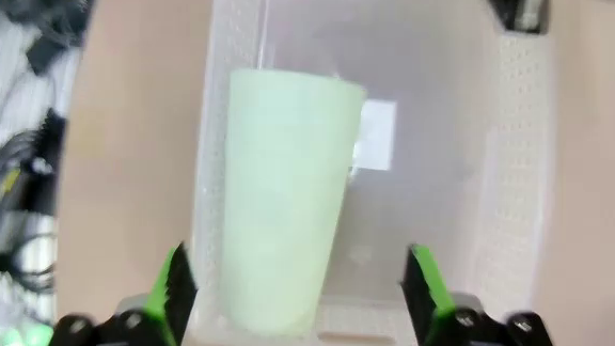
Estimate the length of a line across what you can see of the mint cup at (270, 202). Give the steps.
Real size ~ 6.3 cm
Edge pixels: (225, 199), (339, 207)
Size in the image = sqrt((339 - 225)**2 + (207 - 199)**2) = 114 px
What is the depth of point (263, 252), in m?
0.21
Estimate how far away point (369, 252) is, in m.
0.28
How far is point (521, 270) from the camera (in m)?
0.26
